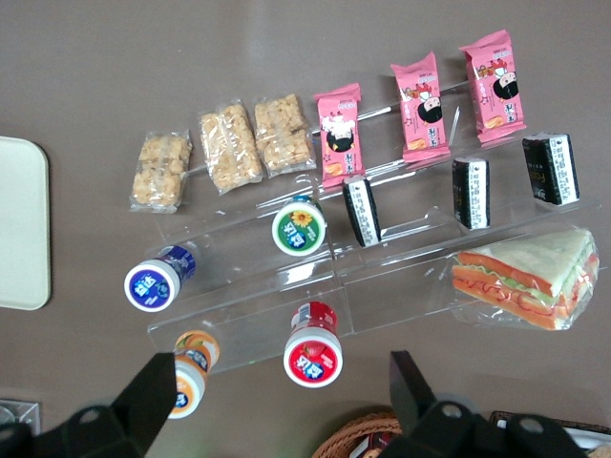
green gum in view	Yes.
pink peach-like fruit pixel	Can't see any pink peach-like fruit.
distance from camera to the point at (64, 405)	0.623 metres.
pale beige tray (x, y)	(18, 229)
